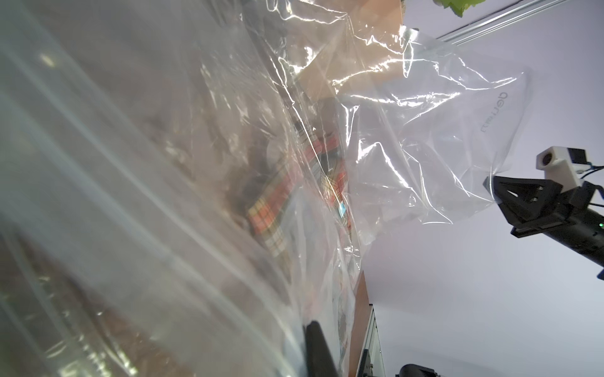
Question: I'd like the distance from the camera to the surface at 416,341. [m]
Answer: 0.66 m

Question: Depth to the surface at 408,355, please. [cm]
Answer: 67 cm

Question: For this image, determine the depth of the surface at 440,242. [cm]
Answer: 60 cm

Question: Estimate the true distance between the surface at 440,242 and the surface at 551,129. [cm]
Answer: 36 cm

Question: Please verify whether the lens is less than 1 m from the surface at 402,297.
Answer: Yes

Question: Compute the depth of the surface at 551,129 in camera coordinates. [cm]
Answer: 51 cm

